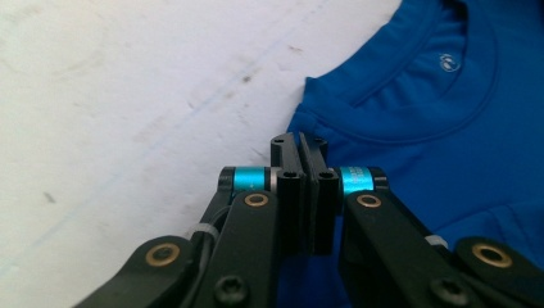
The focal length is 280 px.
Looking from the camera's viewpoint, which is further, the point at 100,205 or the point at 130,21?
the point at 130,21

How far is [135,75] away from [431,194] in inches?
5.69

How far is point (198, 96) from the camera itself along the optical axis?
0.132m

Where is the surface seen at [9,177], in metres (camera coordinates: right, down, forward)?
(-0.105, 0.009, 0.111)

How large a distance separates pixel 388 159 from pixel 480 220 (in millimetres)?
42

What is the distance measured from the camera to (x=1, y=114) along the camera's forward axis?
123mm

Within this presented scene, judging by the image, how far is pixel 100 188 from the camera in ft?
0.362

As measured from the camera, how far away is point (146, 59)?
14.0cm

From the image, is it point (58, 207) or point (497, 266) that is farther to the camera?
point (58, 207)

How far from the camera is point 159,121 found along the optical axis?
12.5 centimetres

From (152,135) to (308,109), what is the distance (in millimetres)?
69

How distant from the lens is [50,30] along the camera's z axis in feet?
0.479

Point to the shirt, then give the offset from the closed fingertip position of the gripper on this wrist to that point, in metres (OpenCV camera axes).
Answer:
(416, 128), offset (0.055, -0.013, 0.013)

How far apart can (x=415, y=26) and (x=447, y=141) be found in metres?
0.073

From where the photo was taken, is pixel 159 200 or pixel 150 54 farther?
pixel 150 54

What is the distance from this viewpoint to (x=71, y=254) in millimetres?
99

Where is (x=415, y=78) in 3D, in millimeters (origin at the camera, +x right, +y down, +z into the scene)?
(72, -38, 139)

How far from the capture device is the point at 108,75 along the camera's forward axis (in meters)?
0.135
